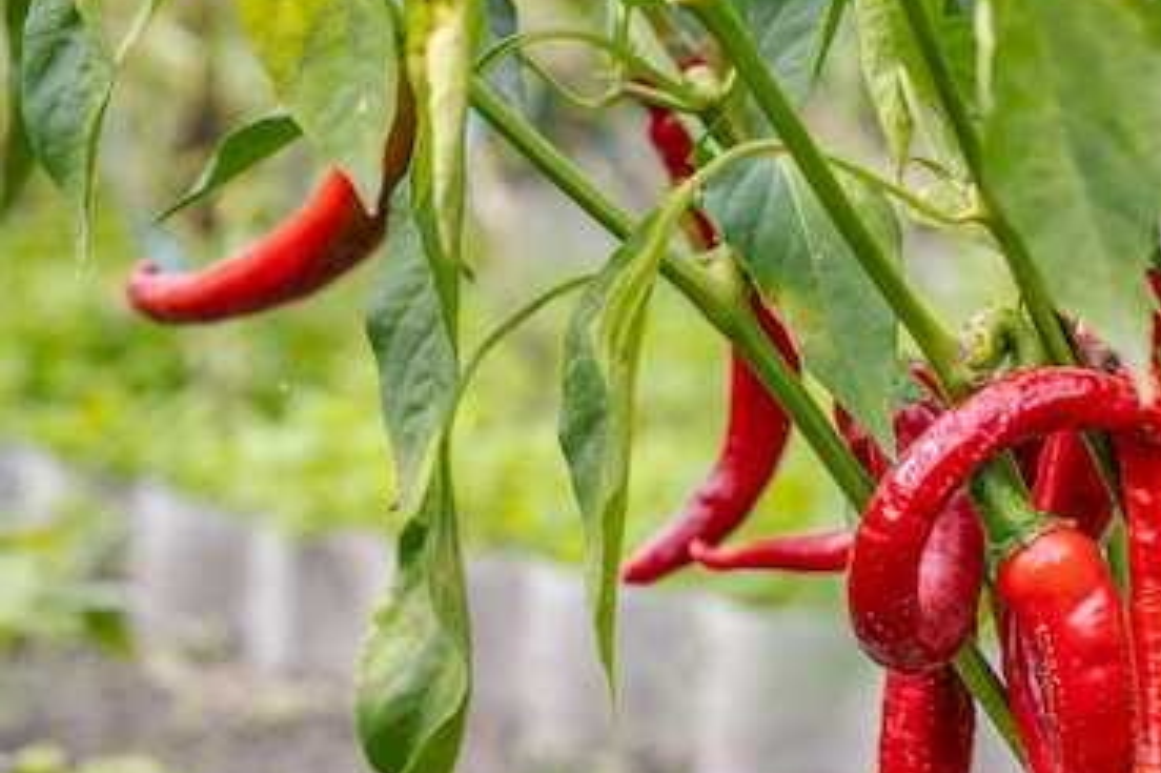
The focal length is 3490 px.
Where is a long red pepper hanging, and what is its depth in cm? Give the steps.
Location: (742, 418)
Edge pixels: (667, 108), (717, 544)
Size in pixels = √((717 - 667)² + (544 - 108)²) = 439 px
Real size ≈ 9.4 cm
Depth = focal length × real size / size in pixels = 3490 × 9.4 / 439 = 74.7 cm
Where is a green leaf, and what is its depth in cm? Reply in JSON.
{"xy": [1067, 96], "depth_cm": 54.5}
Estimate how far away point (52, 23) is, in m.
0.67
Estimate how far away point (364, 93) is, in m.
0.61
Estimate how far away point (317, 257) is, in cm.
70.7
